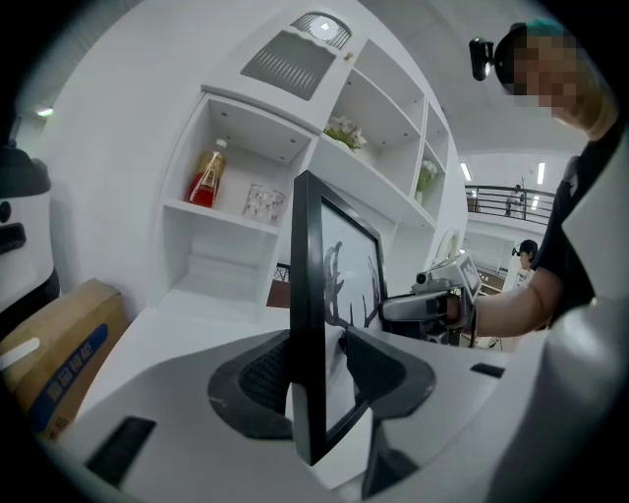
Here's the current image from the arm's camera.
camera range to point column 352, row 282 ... 0.130m
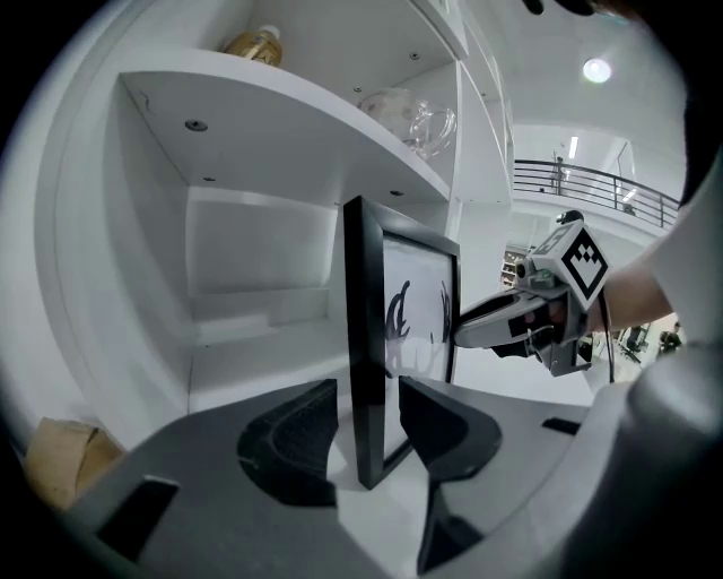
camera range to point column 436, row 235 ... 0.143m
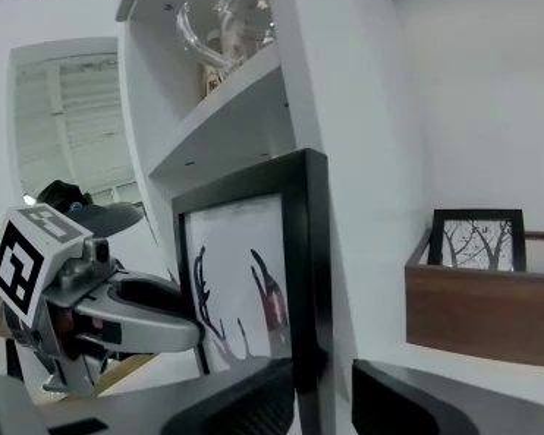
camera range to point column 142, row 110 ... 0.287m
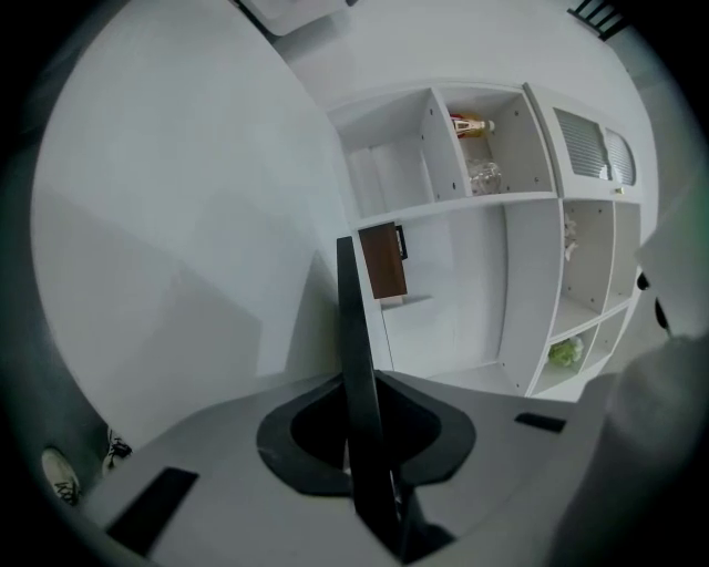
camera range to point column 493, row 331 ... 0.583m
